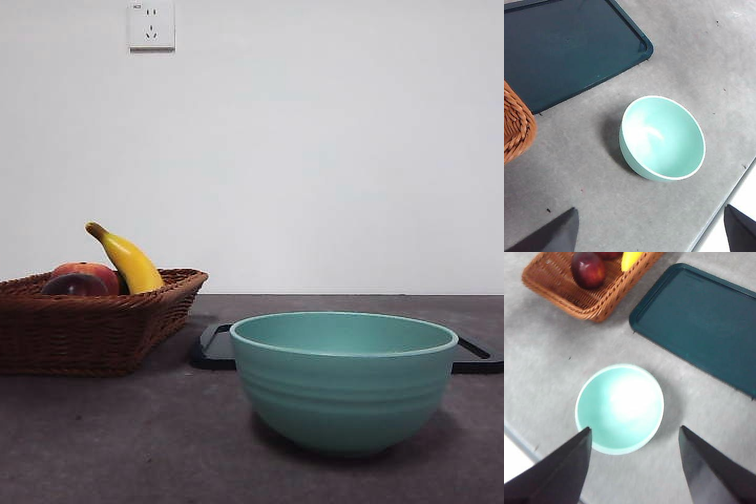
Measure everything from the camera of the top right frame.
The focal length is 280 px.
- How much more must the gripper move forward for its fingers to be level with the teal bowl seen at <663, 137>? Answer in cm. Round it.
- 29 centimeters
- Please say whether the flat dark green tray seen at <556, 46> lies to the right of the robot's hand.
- no
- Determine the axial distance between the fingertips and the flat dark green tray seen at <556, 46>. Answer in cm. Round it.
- 32 centimeters
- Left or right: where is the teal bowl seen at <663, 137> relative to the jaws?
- right
